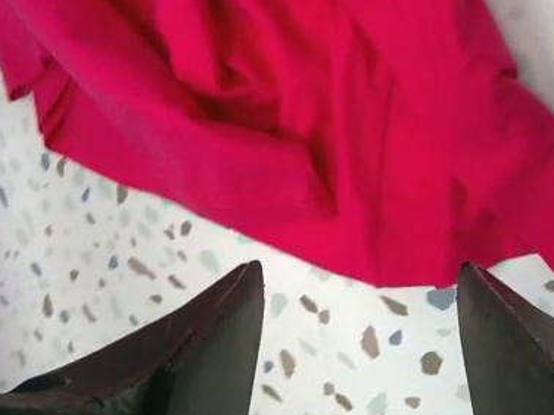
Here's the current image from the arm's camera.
The red cloth @ (x=261, y=44) lies ahead of the gripper tips, along the gripper axis, by 19 cm.
Relative to the gripper, the red cloth @ (x=261, y=44) is on the left.
